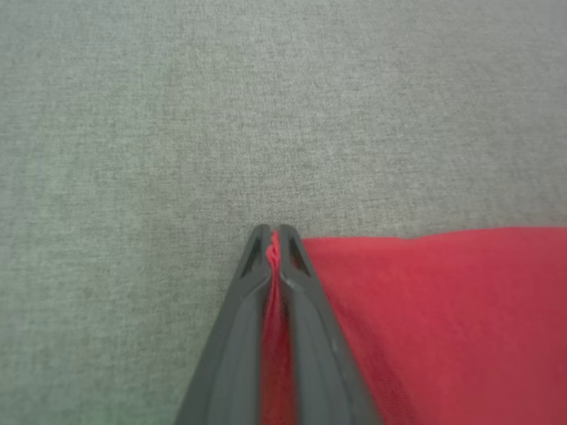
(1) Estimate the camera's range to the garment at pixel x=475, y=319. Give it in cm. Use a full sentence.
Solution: The estimated depth of the garment at pixel x=475, y=319 from the camera is 9.4 cm.
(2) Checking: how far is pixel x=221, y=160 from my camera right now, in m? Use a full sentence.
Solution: Measured from the camera, pixel x=221, y=160 is 0.103 m away.
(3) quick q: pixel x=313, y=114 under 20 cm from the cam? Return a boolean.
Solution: True
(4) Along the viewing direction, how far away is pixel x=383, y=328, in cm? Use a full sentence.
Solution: Pixel x=383, y=328 lies at roughly 9.0 cm from the camera.
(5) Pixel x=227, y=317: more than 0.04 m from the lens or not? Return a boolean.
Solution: True
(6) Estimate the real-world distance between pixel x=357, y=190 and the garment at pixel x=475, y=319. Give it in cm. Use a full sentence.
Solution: The vector from pixel x=357, y=190 to the garment at pixel x=475, y=319 has a length of 5.4 cm.
